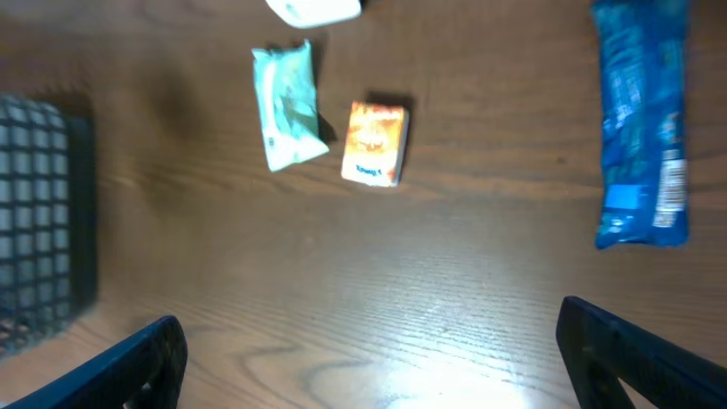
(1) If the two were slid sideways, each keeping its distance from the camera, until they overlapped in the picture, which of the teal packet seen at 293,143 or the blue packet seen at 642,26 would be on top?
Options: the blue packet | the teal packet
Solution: the blue packet
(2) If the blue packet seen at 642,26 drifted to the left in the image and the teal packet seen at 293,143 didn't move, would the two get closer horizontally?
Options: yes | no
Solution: yes
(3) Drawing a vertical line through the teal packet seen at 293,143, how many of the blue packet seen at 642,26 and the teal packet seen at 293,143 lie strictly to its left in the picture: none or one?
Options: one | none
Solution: none
